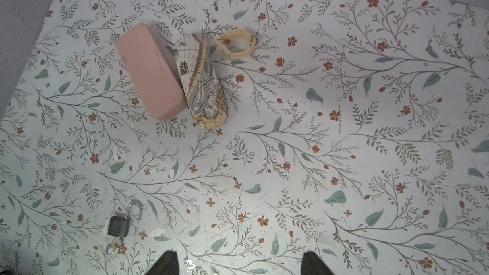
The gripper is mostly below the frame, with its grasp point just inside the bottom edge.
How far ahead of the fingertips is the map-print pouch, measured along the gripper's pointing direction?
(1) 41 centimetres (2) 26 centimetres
2
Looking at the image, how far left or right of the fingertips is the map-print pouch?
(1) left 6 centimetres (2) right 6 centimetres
1
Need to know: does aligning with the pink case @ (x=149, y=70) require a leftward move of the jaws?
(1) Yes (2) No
1
